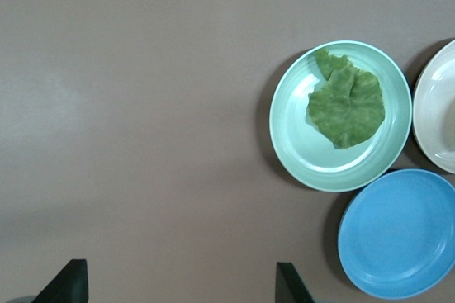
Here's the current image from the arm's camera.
> Is the lettuce at [346, 104] positioned to the left or right of the gripper in this frame?
Right
> Which vertical adjustment, up or down in the camera picture, aims the jaws straight at the lettuce at [346, 104]?
Up
> What's the approach-axis offset to the lettuce at [346, 104] from the fingertips, in centimeters?
26.9 cm
